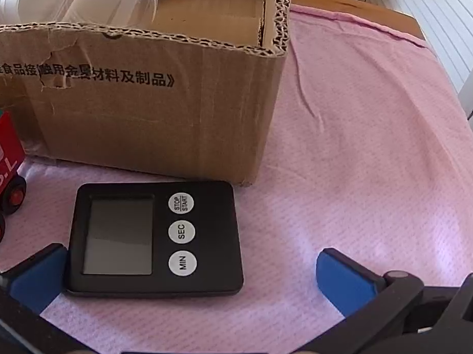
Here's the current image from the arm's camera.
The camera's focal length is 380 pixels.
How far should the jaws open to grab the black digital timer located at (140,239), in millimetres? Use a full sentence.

The black digital timer located at (140,239) is approximately 69 mm in width.

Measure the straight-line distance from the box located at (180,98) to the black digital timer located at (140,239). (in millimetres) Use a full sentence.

The segment joining the box located at (180,98) and the black digital timer located at (140,239) has a length of 58 mm.

